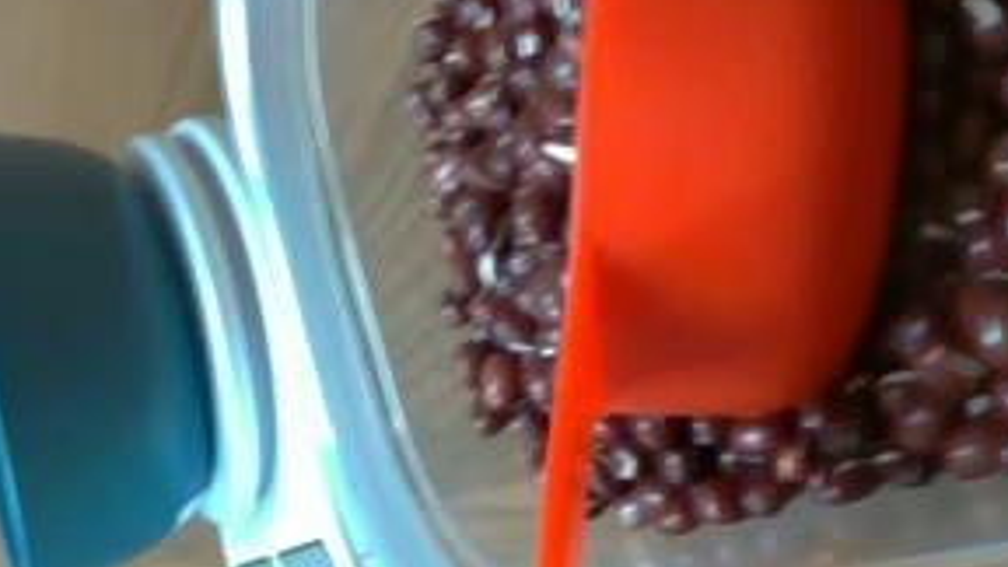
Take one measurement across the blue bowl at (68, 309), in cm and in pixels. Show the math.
True size ≈ 13.9 cm
Edge pixels: (25, 136), (130, 557)
Size in pixels = √((130 − 25)² + (557 − 136)²) = 434 px
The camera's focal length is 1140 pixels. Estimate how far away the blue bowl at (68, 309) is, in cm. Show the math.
Distance = focal length × true size ÷ size in pixels = 1140 × 13.9 ÷ 434 = 36.5 cm
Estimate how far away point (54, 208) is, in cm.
34.4
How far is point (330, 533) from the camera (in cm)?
35.3
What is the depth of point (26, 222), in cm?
33.5
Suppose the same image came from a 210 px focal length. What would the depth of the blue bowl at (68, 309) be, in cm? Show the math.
Distance = focal length × true size ÷ size in pixels = 210 × 13.9 ÷ 434 = 6.7 cm
